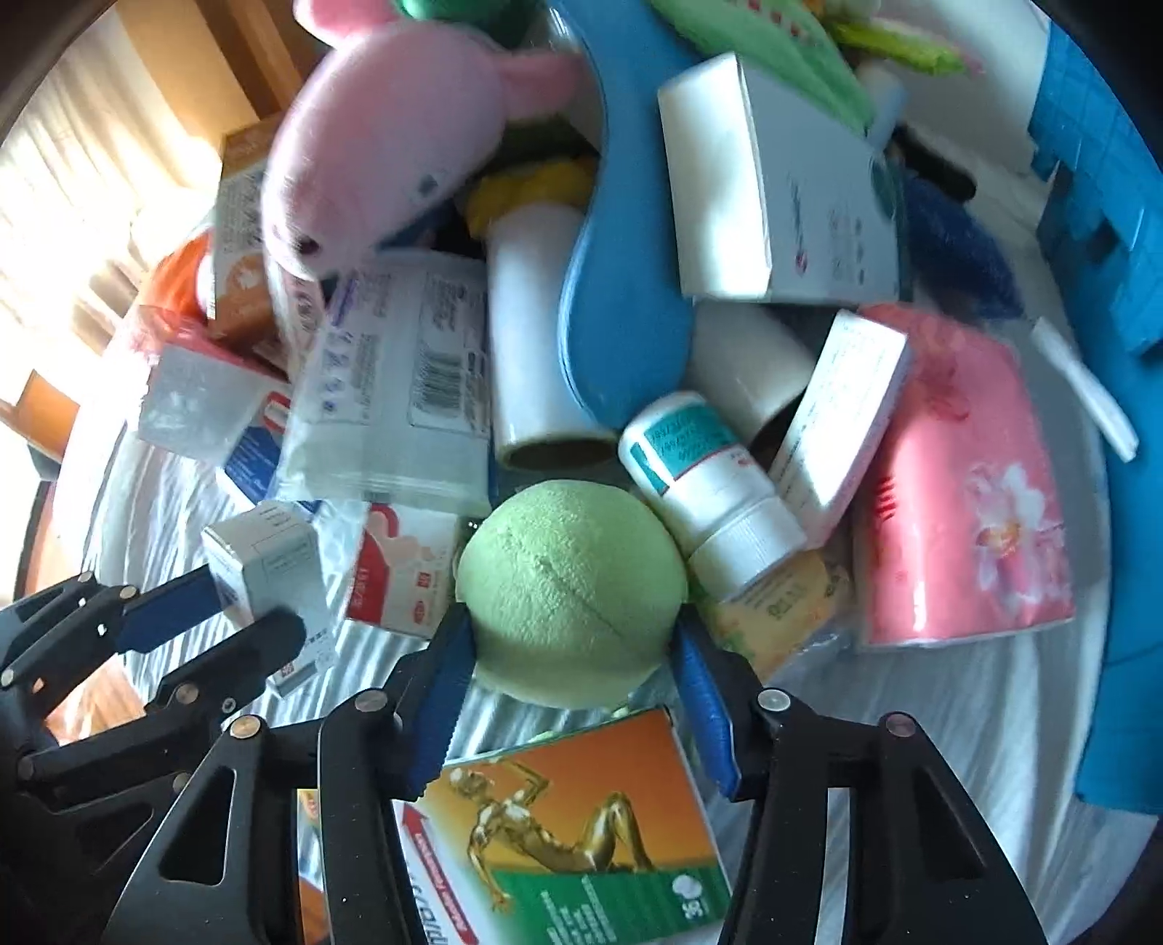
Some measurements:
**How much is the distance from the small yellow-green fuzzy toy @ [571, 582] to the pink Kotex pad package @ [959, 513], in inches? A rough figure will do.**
The distance is about 5 in.

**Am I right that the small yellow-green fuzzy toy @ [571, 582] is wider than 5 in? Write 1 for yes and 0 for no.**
0

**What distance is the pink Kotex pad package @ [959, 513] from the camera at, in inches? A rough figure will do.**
Estimated at 4 in.

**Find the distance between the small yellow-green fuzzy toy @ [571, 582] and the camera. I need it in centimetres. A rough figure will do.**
Roughly 11 cm.

